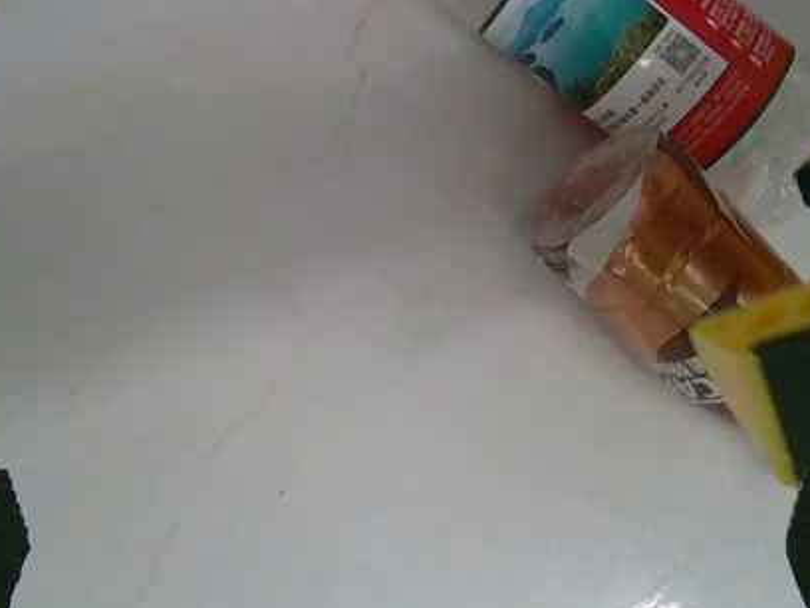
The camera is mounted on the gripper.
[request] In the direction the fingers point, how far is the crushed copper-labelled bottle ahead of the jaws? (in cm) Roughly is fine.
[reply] Approximately 13 centimetres
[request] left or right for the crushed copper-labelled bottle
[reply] Right
